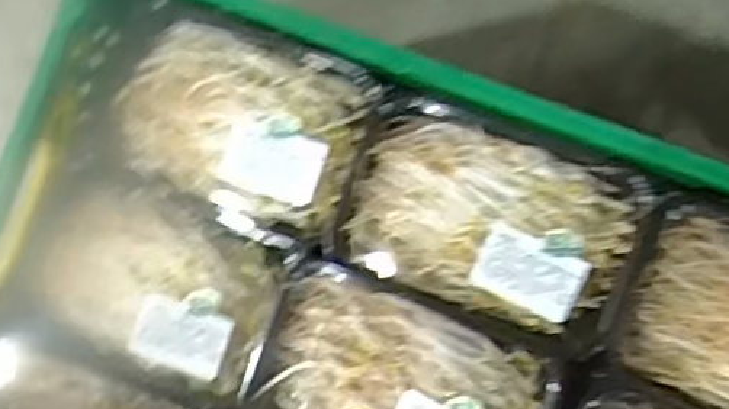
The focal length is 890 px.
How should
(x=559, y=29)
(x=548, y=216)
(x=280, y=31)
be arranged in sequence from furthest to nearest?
(x=559, y=29), (x=280, y=31), (x=548, y=216)

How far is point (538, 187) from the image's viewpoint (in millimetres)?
554

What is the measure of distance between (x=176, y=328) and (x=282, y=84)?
0.175 meters

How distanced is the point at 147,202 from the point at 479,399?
0.823 feet

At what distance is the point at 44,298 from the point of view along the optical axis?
578 mm

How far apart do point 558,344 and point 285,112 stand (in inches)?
8.92

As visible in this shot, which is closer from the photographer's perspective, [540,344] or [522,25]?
[540,344]

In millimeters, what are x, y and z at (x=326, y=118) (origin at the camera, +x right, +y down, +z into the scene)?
(-26, -57, 589)

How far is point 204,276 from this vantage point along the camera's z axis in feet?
1.921

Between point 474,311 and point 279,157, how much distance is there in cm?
15.9

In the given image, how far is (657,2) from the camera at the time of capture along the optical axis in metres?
1.050

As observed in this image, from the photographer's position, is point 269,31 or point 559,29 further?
point 559,29

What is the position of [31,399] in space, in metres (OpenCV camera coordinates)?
(-0.218, 0.128, 0.569)

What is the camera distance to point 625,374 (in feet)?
1.856

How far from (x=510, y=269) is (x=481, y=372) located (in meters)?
0.067

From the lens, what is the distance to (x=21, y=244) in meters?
0.582

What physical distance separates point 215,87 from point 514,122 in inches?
7.96

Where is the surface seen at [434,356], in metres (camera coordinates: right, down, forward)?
(0.043, 0.093, 0.544)

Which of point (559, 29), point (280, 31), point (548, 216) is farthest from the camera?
point (559, 29)

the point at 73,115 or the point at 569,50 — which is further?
the point at 569,50

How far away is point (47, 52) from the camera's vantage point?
586 mm

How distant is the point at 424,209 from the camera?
1.847ft

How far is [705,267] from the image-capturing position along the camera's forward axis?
549mm
